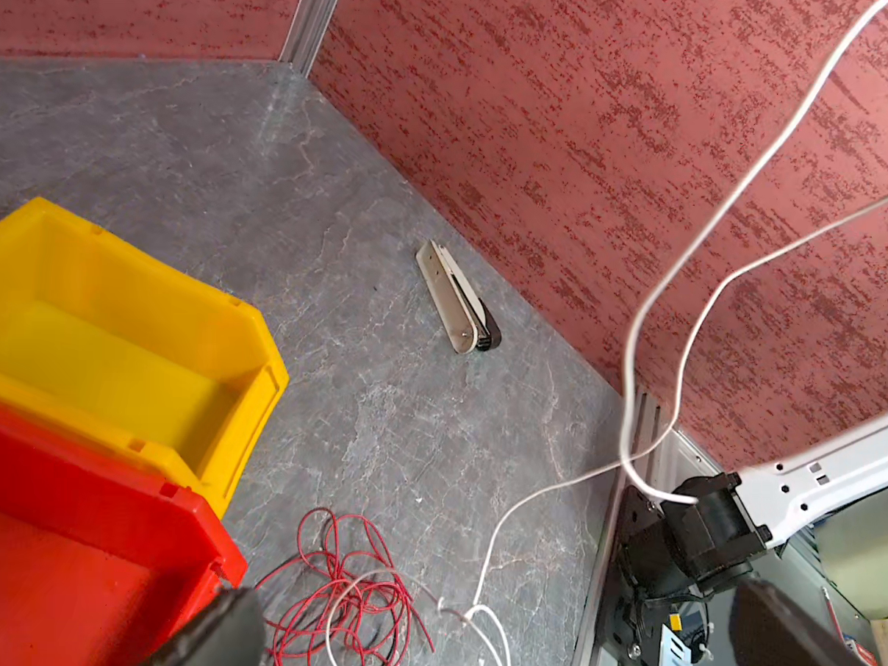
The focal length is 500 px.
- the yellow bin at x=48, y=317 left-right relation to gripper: Left
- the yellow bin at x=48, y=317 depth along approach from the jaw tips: 243 mm
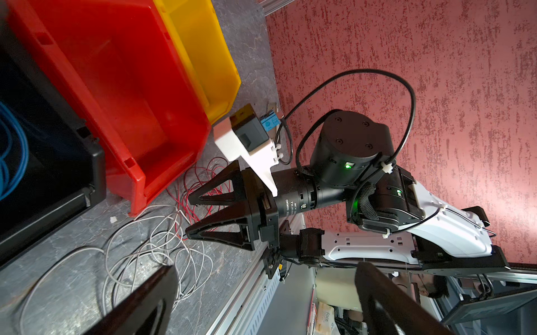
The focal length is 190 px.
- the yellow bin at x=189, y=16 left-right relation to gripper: Left
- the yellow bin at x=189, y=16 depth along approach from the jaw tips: 304 mm
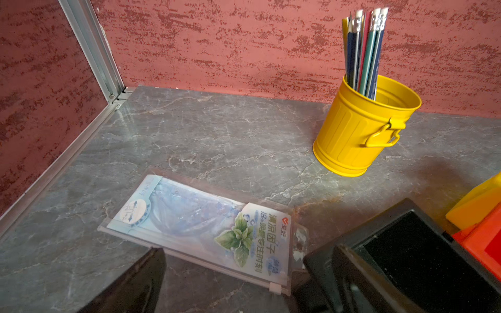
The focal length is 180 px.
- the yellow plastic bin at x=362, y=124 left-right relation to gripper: Right
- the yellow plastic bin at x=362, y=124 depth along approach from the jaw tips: 147 mm
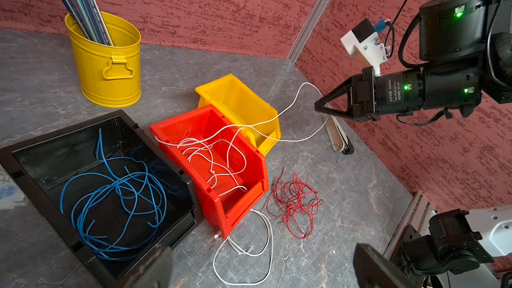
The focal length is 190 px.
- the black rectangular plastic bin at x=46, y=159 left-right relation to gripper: Left
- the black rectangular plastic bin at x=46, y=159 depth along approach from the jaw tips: 127 mm
